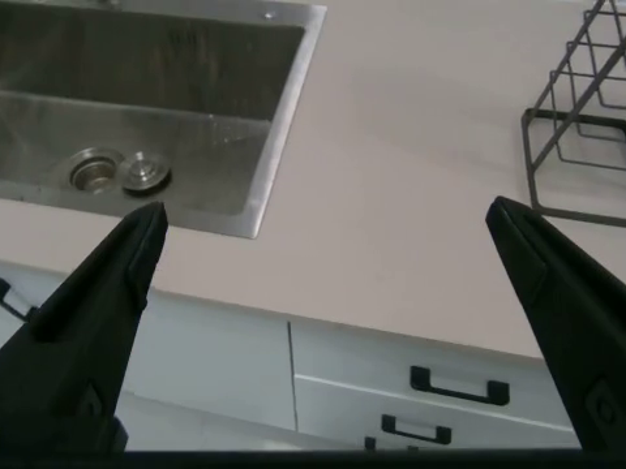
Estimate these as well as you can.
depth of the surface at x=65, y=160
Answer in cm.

Maybe 71.5 centimetres.

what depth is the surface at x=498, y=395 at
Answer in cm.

It's about 44.7 centimetres away.

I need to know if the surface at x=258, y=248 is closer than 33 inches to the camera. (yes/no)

yes

